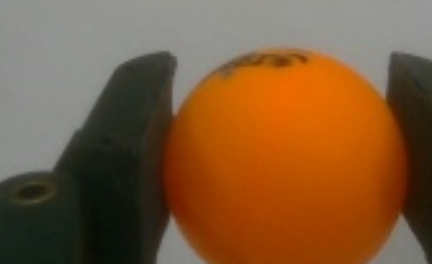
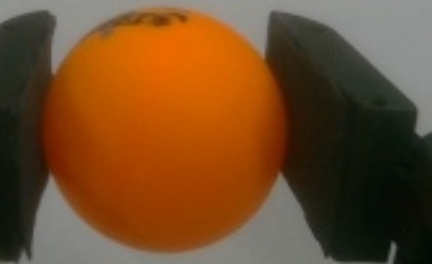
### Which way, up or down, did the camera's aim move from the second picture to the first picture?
up

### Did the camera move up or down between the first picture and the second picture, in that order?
down

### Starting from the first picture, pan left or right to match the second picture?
right

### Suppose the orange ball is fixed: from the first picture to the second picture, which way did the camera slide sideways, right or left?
right

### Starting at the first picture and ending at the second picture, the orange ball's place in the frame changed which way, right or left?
left

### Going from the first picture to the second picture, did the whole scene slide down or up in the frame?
up

